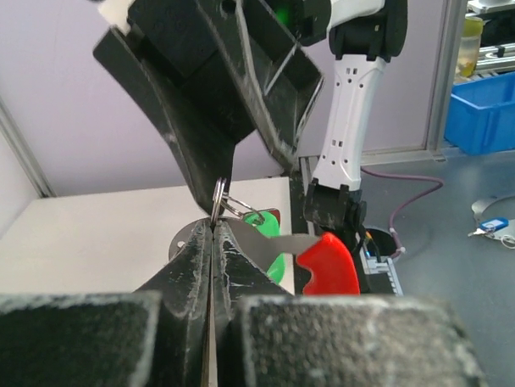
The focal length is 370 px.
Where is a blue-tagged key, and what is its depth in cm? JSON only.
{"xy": [493, 225], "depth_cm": 61.1}
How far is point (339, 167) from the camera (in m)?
0.538
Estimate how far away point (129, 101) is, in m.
0.865
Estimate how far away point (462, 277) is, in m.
0.554
